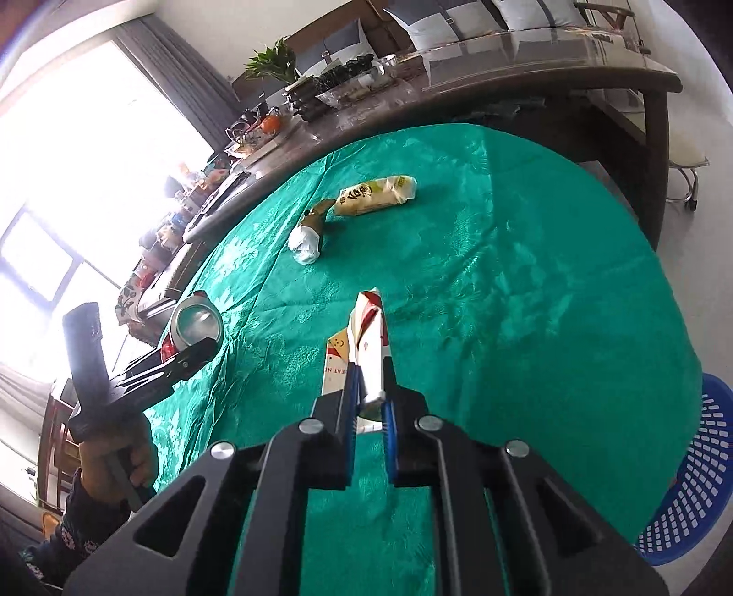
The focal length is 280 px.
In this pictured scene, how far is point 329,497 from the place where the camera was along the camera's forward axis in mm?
140

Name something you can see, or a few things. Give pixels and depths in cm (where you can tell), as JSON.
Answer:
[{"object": "crumpled white packet", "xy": [305, 245], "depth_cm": 24.9}, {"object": "yellow snack bag", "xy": [376, 195], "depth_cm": 26.6}, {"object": "blue mesh basket", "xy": [687, 482]}, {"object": "brown scrap", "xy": [316, 216], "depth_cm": 26.7}]

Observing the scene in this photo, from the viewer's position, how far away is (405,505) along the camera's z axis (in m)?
0.119

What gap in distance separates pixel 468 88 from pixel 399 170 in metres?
0.203

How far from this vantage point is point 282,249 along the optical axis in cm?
33.6

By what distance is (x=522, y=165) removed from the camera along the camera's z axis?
209 mm

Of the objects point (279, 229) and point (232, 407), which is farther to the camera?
point (279, 229)

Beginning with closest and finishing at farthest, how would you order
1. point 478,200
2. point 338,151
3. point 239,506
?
point 239,506 → point 478,200 → point 338,151

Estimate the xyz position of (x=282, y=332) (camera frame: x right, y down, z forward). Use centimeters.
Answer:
(-7.5, 2.5, 24.6)

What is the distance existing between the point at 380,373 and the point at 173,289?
38.69 inches

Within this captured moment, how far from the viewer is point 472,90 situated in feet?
1.020

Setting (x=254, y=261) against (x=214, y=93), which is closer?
(x=254, y=261)

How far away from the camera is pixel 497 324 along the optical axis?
0.495ft

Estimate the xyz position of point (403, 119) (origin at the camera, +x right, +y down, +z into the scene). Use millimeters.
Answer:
(60, -293, 374)

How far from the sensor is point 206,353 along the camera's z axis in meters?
0.232

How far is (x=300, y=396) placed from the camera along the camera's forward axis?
195 millimetres

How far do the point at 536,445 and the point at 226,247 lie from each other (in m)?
0.538

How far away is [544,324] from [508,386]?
0.134 ft
